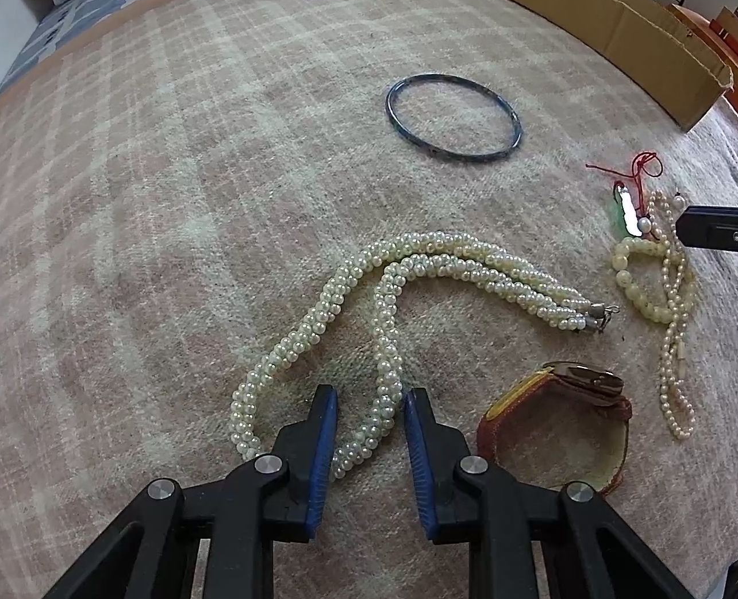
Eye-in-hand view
Which is more close to camera, point (x=229, y=76) or the watch at (x=569, y=422)? Answer in a sentence.
Answer: In the depth comparison of point (x=229, y=76) and the watch at (x=569, y=422), the closer one is the watch at (x=569, y=422).
From the camera's viewpoint, is point (x=320, y=424) closer in than point (x=529, y=251)?
Answer: Yes
camera to point (x=135, y=158) longer than camera to point (x=470, y=49)?
Answer: No
